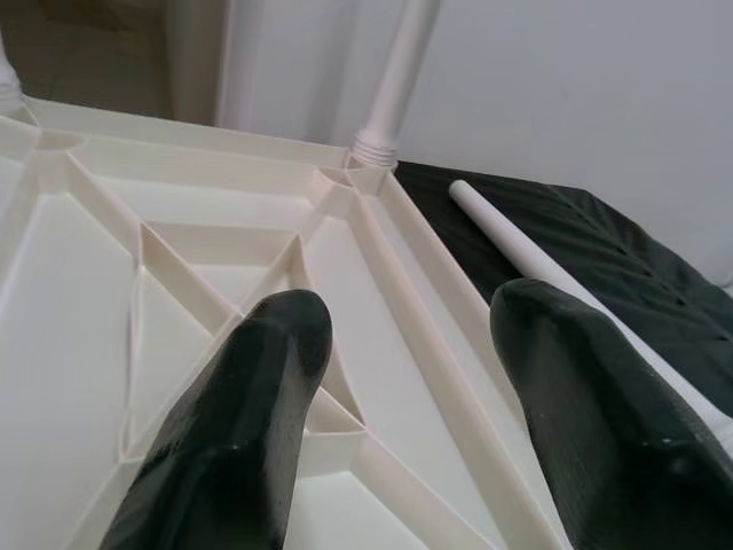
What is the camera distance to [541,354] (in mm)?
81

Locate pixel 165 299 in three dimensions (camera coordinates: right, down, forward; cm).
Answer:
(-10.9, 1.3, 24.8)

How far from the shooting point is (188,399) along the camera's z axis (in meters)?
0.07

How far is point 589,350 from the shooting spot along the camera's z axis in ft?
0.23

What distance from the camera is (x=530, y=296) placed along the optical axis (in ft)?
0.29

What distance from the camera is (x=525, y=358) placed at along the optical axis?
0.09 m

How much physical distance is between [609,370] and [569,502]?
2.2cm

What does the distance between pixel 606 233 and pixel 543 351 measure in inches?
24.57

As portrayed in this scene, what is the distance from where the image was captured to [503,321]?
0.10 m

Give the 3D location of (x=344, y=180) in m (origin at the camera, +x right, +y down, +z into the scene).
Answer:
(-0.022, -0.085, 0.416)

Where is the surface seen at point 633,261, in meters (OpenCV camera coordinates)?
(0.327, -0.017, 0.572)

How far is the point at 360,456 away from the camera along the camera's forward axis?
20.1cm

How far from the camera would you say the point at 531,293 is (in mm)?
91

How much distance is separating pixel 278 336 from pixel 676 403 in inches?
2.25

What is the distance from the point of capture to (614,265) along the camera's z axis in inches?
21.54
